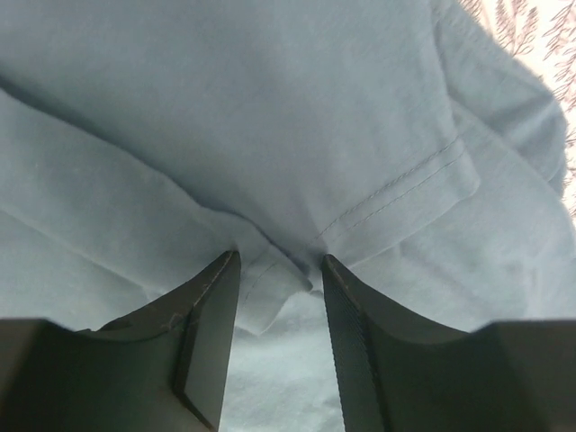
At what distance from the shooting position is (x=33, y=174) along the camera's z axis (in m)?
0.12

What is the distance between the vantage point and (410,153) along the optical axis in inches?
5.51

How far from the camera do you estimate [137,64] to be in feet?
0.37

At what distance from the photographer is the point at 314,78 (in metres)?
0.12

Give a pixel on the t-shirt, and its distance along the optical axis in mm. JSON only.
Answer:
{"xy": [270, 117], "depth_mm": 126}

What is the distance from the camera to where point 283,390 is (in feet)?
0.63

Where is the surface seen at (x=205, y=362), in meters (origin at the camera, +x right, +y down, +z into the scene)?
(-0.019, 0.035, 0.087)

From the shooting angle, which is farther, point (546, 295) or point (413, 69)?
point (546, 295)

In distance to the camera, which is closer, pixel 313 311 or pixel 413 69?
pixel 413 69

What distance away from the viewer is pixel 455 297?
16.8 centimetres

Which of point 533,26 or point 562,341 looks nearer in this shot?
point 562,341

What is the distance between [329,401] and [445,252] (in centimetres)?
11.2

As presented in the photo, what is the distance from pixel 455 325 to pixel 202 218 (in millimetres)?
134

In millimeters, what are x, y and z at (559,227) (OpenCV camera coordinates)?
(134, 4, 168)

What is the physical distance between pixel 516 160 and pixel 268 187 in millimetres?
106

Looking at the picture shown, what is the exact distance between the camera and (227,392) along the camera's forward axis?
0.593 feet

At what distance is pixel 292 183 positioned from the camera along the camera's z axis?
0.14 metres

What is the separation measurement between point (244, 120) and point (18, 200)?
0.270 ft
